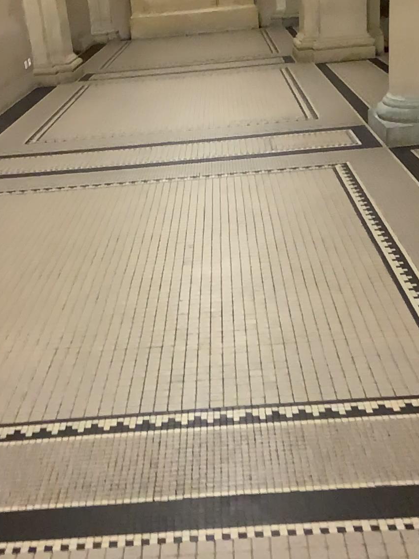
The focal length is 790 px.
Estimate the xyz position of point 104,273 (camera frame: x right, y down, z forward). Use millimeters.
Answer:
(-475, -26, 3566)

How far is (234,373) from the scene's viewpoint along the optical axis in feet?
8.70

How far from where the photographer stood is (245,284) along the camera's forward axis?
10.9 feet

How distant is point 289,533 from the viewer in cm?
193

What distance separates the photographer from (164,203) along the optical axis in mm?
4487

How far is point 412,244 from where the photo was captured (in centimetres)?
357

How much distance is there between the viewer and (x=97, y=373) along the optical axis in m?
2.73

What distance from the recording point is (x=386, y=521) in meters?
1.93

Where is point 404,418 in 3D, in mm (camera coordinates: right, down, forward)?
(572, 406, 2330)

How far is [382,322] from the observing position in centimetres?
290

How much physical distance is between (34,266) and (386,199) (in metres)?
1.88

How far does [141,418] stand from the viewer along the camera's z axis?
2448 millimetres

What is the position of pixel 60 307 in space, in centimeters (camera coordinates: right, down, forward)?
(-62, 11, 327)

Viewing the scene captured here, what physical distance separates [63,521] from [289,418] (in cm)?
74
